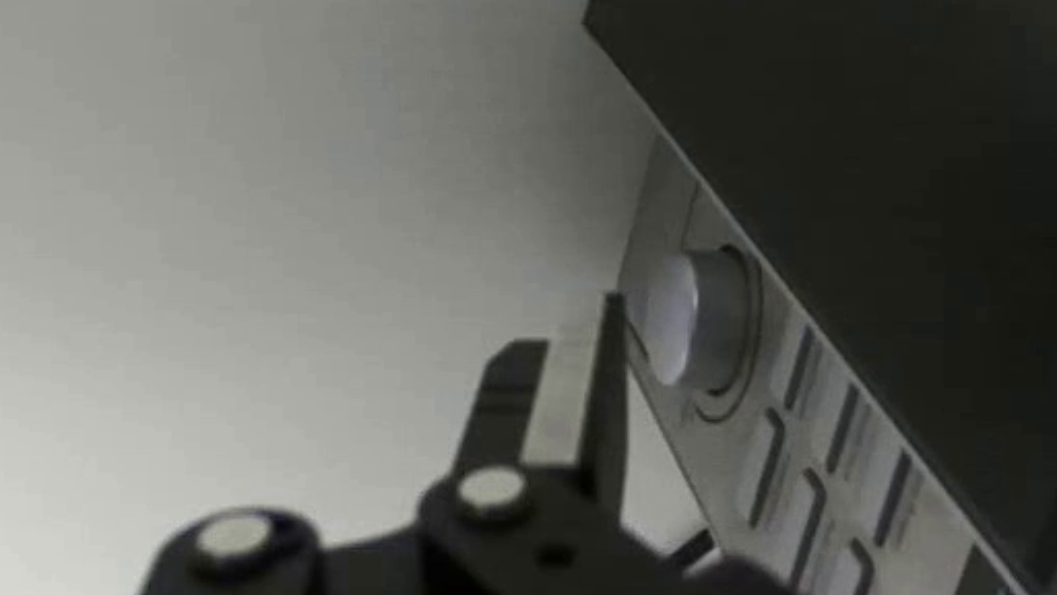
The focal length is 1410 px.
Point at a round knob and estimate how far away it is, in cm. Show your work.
Location: (694, 315)
Opposite edges: (692, 251), (692, 389)
Apparent size = 389 - 251 = 138 px
Real size ~ 3.0 cm
Distance = focal length * real size / apparent size = 1410 * 3.0 / 138 = 30.7 cm
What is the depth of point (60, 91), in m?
0.34
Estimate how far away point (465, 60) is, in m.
0.36
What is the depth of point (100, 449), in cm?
37.4
